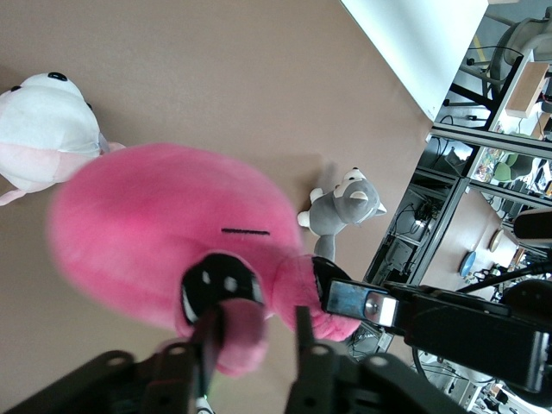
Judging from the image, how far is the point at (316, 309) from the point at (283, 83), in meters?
approximately 0.535 m
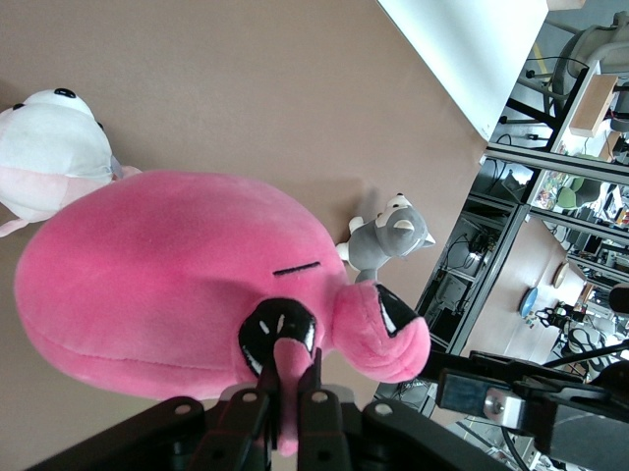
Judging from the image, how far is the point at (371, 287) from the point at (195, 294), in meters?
approximately 0.086 m
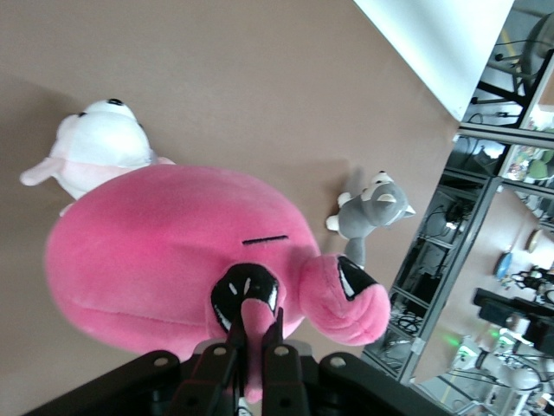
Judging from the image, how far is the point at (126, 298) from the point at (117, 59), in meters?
approximately 0.430 m
